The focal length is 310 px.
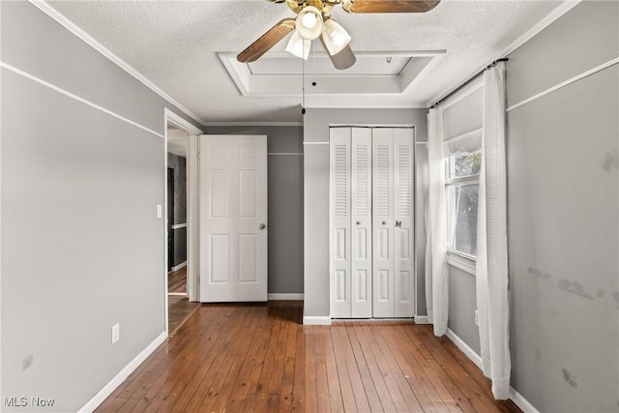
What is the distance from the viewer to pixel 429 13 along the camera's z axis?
1789mm

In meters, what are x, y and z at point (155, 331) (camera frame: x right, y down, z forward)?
(-1.43, 1.15, 2.87)

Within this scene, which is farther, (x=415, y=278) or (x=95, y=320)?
(x=415, y=278)

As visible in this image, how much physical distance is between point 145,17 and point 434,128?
264 cm

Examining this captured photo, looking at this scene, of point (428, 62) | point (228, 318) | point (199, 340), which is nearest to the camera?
point (428, 62)

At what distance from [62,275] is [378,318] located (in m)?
2.91

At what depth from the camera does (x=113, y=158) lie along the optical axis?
2264 millimetres

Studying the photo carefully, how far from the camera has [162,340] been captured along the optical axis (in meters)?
2.99

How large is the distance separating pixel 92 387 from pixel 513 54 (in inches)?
141

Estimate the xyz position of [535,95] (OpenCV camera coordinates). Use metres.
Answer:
(1.38, -0.68, 1.90)

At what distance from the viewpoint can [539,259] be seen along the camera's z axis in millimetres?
1891

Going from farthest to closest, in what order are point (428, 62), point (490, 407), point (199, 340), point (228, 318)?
1. point (228, 318)
2. point (199, 340)
3. point (428, 62)
4. point (490, 407)

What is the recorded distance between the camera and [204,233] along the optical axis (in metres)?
4.09

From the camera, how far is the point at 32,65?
161cm

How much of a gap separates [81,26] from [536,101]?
2798mm

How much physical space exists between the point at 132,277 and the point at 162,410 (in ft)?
3.35

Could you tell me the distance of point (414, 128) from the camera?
3465 mm

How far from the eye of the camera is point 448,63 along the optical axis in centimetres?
244

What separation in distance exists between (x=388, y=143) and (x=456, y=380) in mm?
2310

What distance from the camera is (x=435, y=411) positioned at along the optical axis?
1995mm

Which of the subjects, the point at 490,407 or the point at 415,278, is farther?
the point at 415,278

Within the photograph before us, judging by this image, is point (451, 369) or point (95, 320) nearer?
point (95, 320)

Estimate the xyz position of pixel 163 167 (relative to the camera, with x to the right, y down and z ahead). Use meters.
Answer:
(-1.43, -0.38, 3.04)
